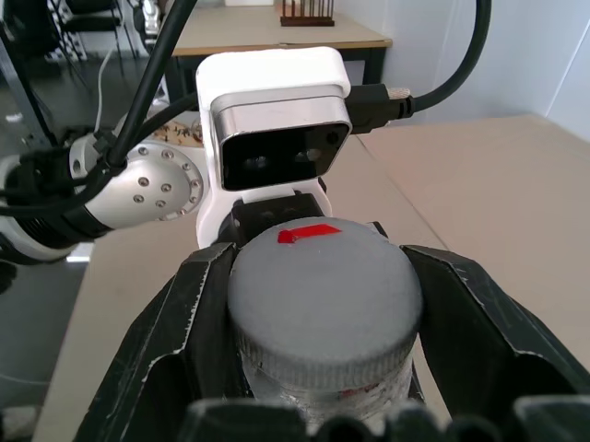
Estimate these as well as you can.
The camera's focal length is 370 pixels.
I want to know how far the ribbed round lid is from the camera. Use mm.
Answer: about 83 mm
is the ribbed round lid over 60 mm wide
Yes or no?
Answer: no
